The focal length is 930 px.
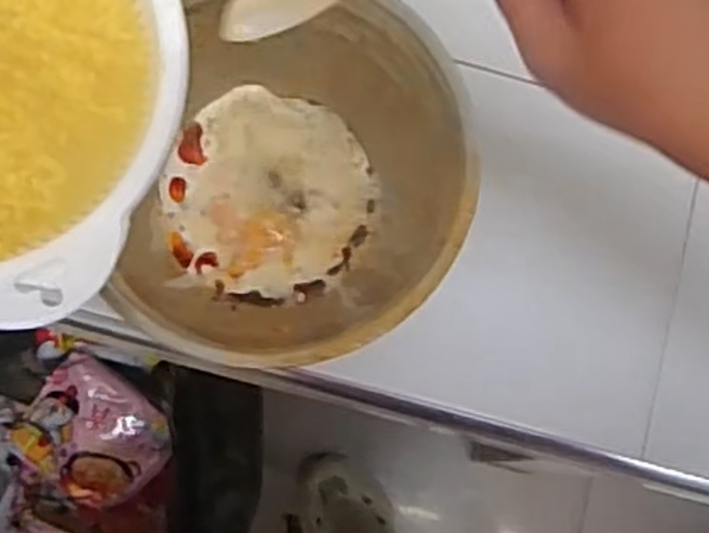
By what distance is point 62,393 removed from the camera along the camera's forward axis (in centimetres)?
98.0

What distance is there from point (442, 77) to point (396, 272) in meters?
0.101

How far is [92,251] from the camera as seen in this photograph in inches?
13.69

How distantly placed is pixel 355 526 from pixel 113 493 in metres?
0.378

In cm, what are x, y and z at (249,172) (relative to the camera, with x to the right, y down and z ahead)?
(-5.8, -5.2, 51.8)

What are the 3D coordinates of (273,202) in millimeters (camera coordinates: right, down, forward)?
(-45, -36, 518)

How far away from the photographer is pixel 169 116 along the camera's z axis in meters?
0.364

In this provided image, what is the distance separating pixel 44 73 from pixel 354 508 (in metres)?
0.998

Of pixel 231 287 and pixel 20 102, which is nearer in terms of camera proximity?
pixel 20 102

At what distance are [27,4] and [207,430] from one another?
1.717 feet

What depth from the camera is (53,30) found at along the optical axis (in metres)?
0.376

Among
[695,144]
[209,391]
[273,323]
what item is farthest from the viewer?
[209,391]

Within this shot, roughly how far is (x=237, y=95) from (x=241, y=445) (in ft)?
1.503

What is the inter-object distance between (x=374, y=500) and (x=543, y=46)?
115.2 centimetres

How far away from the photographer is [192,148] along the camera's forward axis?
52.2cm

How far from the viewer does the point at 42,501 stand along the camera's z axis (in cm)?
101.9

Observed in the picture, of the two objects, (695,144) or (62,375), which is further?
(62,375)

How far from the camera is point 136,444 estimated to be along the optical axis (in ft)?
3.361

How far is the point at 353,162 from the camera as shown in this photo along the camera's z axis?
525 millimetres

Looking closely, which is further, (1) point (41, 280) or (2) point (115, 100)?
(2) point (115, 100)

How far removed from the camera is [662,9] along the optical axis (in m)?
0.256

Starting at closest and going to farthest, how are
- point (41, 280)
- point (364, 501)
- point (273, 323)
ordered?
point (41, 280) < point (273, 323) < point (364, 501)

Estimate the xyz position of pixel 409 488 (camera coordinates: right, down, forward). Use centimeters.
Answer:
(8.0, 32.8, 137.3)
